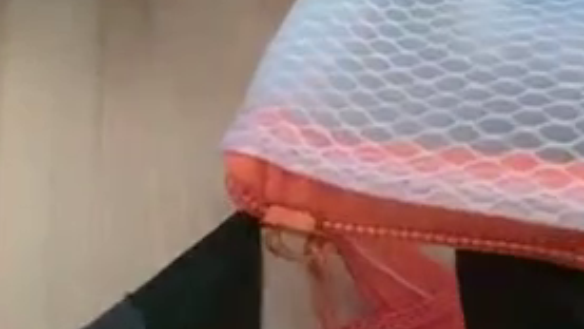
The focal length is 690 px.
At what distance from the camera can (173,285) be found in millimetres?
78

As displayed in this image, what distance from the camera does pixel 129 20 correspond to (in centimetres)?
13.9

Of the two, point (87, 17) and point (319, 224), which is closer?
point (319, 224)

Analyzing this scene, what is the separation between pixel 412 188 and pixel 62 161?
2.97 inches

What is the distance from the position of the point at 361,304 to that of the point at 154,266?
38 millimetres

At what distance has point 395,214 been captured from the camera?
0.269ft

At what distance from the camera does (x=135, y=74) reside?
0.446ft

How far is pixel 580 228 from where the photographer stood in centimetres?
7.8

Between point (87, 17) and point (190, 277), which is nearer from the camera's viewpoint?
point (190, 277)

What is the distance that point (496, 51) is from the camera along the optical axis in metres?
0.098

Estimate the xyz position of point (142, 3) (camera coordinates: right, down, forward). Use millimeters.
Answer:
(-31, -33, 141)

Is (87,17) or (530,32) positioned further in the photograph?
(87,17)

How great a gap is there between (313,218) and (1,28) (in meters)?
0.087

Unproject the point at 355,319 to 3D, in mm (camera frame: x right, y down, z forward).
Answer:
(11, 27, 120)

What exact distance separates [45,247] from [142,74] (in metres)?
0.038

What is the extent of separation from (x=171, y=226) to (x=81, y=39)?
0.043 meters

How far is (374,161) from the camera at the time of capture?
8.5 cm

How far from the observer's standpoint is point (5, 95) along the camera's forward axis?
133 mm

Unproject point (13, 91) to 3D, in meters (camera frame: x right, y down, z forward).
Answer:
(-0.054, -0.014, 0.133)

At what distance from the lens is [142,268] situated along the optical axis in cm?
12.5

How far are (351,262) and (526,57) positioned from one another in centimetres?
4.6
